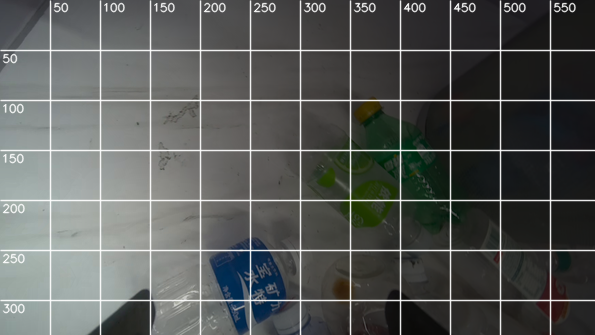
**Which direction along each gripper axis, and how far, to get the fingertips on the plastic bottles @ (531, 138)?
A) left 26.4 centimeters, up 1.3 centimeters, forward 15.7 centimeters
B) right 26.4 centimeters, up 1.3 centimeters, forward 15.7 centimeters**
B)

